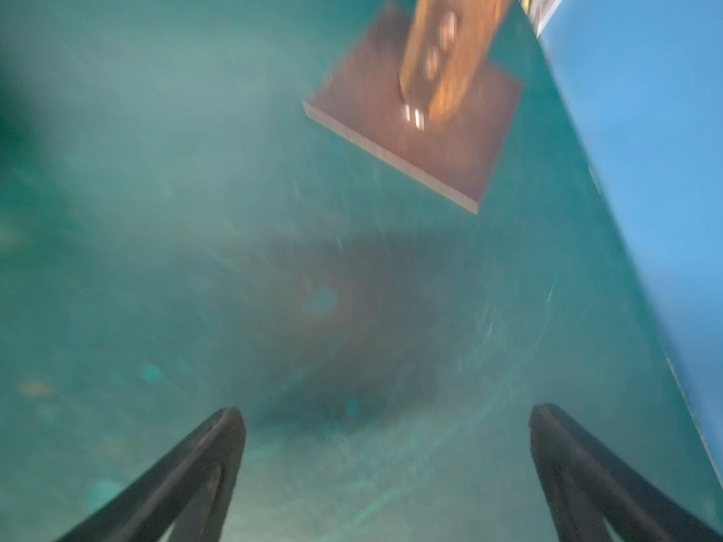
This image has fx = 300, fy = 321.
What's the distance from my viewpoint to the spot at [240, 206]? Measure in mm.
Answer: 192 millimetres.
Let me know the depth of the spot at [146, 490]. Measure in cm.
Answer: 6.8 centimetres.
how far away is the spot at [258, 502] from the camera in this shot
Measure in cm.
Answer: 14.8 centimetres.
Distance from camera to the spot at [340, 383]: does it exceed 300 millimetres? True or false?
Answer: False.
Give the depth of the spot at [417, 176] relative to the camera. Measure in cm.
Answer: 22.0 centimetres.
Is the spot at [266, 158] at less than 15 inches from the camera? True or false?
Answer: True.
